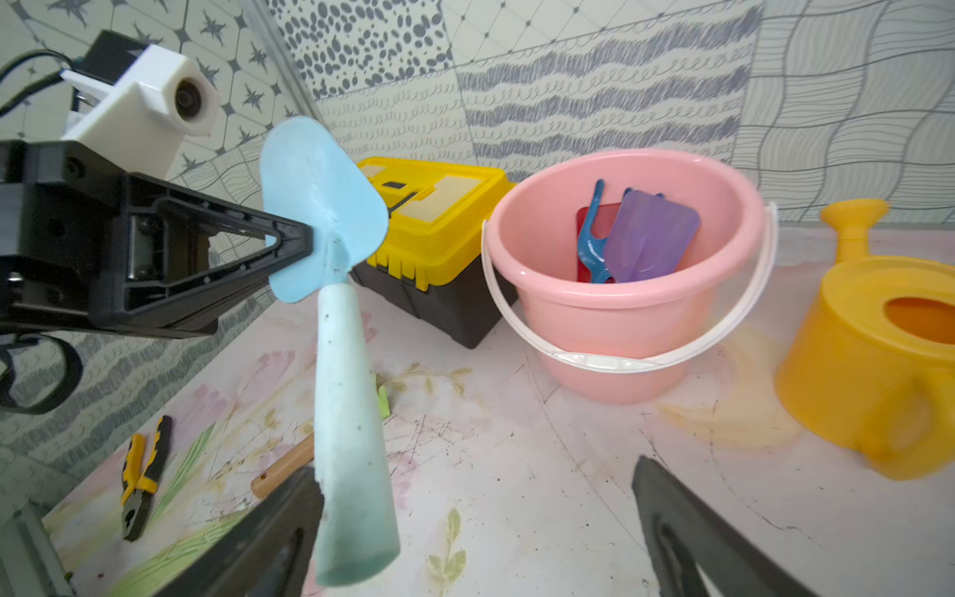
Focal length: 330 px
Are both of these false from the camera's view: 'the light-blue trowel is left of the gripper' and 'the gripper is right of the light-blue trowel'?
no

From the wrist camera's view, which side of the light-blue trowel faces away from the gripper: left or right?
left

